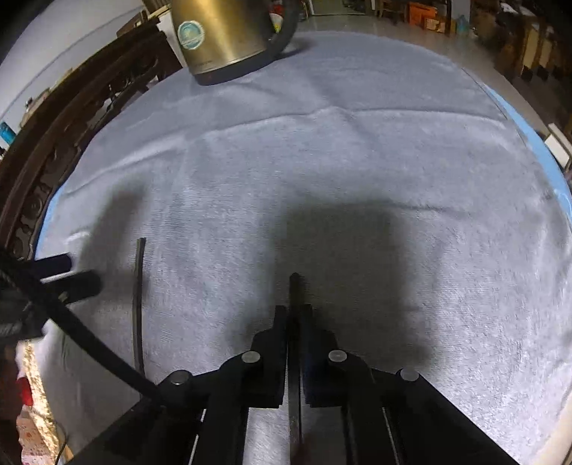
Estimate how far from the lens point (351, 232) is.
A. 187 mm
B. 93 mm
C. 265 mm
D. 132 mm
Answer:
D
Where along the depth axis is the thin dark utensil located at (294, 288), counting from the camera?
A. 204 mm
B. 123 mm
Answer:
B
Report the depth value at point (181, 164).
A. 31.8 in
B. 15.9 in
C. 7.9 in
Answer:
C
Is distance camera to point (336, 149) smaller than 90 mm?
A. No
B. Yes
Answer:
A
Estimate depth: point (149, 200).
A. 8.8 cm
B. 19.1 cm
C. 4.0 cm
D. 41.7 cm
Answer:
B
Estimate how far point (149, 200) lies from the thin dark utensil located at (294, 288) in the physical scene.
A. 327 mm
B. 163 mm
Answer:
B
